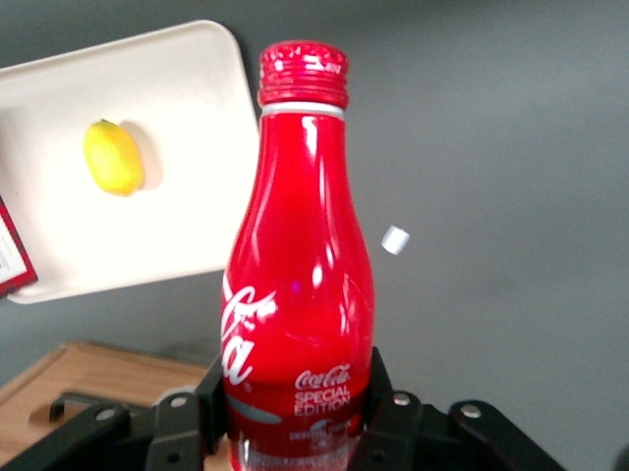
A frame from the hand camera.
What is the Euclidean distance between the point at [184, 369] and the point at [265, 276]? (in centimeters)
The distance is about 45.5 cm.

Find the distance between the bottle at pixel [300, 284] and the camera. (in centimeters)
Close to 10.6 cm.

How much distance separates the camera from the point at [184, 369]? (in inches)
Estimated at 19.6 in.

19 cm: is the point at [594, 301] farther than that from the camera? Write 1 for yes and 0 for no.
1

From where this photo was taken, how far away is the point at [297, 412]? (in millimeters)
Its depth is about 108 mm.

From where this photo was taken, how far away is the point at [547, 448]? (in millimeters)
Roughly 522 mm.

